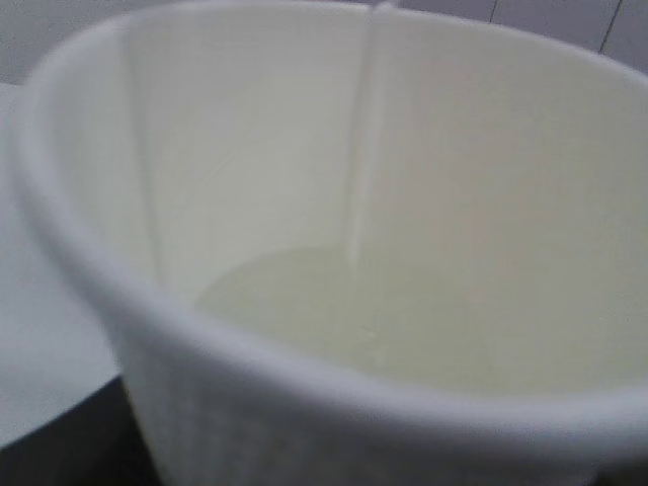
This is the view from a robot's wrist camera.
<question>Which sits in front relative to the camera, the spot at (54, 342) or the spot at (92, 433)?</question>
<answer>The spot at (92, 433)</answer>
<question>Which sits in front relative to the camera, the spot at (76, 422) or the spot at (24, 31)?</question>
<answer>The spot at (76, 422)</answer>
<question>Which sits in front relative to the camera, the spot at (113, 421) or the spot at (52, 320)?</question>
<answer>The spot at (113, 421)</answer>
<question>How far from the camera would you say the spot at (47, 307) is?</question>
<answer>0.253 m</answer>
